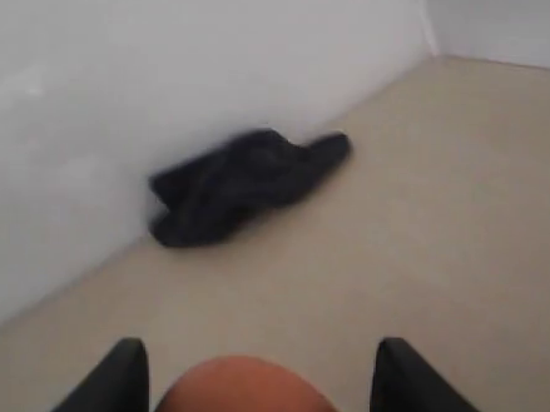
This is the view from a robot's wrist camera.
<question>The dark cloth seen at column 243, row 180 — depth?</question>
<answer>About 57.9 centimetres from the camera.</answer>
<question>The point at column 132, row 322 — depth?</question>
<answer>About 52.6 centimetres from the camera.</answer>
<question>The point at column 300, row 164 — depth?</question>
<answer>About 60.2 centimetres from the camera.</answer>
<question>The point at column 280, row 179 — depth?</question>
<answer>About 57.8 centimetres from the camera.</answer>
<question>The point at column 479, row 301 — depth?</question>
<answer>About 38.1 centimetres from the camera.</answer>
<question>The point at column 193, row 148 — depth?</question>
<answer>About 63.1 centimetres from the camera.</answer>
